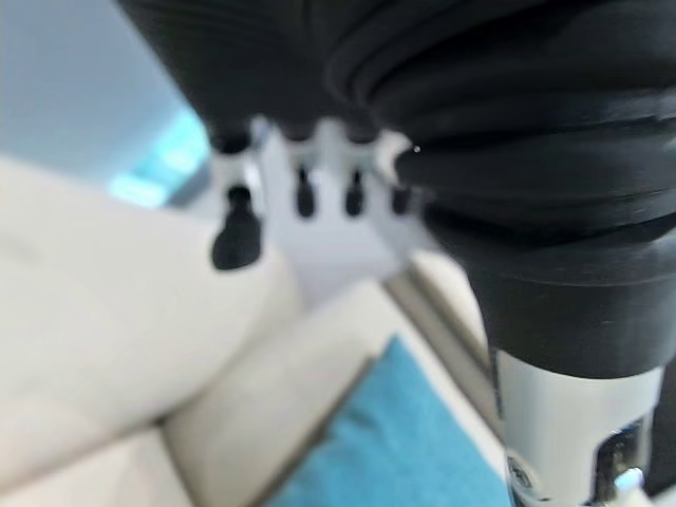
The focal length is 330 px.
Determine whether the point at (656, 348) is positioned at a distance of less than 0.05 metres from the camera. no
Determine whether the point at (496, 211) is positioned at a distance of less than 0.03 metres from the camera. no
Determine whether the point at (654, 394) is positioned at a distance of less than 0.06 metres from the camera. no
Determine whether the point at (414, 147) is positioned at a distance of less than 0.047 metres from the camera. no
Determine whether the point at (617, 363) is positioned at a distance of less than 0.05 metres from the camera. no
Determine whether the point at (338, 344) is positioned at a distance of less than 1 metre from the camera. yes
the depth at the point at (477, 244)? About 0.067 metres from the camera.
How distant is the point at (496, 211) from the point at (656, 348)? Somewhere around 0.050 metres.
